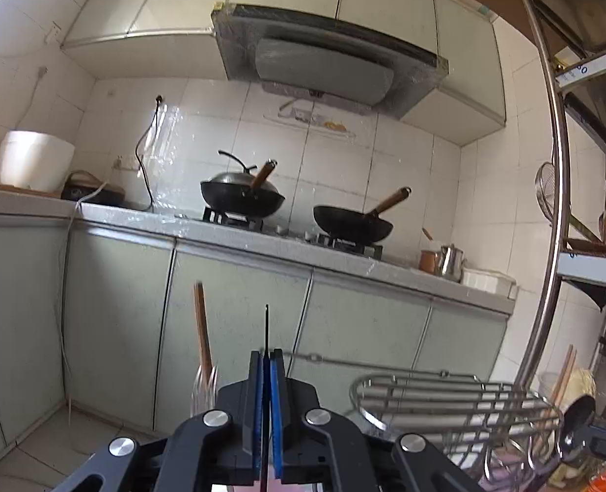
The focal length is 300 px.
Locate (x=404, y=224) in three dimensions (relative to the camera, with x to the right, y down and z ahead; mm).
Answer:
(499, -114, 1432)

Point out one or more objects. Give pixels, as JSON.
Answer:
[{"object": "thin black knife", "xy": [265, 330]}]

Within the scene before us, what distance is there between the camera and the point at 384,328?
2.778ft

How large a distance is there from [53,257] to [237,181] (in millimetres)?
651

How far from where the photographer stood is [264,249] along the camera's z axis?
801 mm

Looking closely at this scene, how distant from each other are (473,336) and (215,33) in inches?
56.66

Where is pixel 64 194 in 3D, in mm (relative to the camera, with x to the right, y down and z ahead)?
(-909, -236, 898)

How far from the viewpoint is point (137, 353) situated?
0.773 meters

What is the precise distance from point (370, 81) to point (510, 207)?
2.552 ft

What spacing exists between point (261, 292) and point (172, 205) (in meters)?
0.775

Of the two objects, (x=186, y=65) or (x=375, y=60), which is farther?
(x=186, y=65)

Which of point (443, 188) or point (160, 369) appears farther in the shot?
point (443, 188)

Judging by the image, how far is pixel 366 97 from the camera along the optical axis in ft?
4.276

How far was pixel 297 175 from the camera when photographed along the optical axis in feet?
4.523

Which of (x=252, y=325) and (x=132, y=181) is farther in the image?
(x=132, y=181)

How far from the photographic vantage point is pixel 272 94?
1.361 m

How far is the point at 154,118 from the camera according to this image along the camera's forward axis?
1.298 m

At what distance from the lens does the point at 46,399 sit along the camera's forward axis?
2.074 ft
